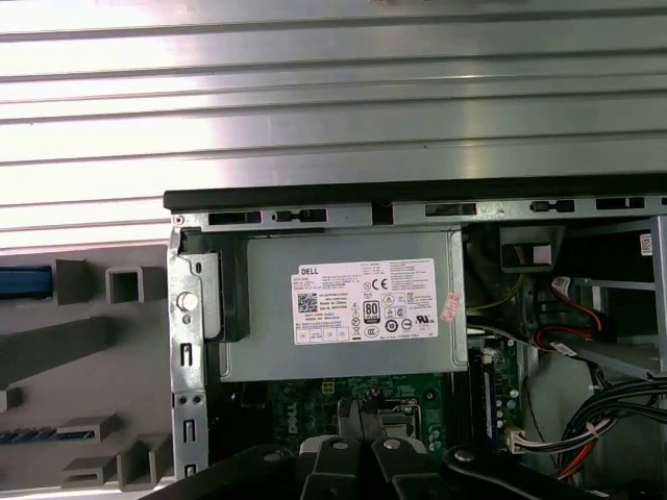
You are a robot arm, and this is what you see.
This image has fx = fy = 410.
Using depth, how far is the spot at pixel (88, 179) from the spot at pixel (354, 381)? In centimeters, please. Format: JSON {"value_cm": 30.2}
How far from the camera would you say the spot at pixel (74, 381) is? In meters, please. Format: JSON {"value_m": 0.362}
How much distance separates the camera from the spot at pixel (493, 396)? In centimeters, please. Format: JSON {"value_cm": 33.1}
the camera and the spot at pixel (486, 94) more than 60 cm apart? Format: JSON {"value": false}
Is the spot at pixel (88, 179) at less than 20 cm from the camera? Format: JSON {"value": false}
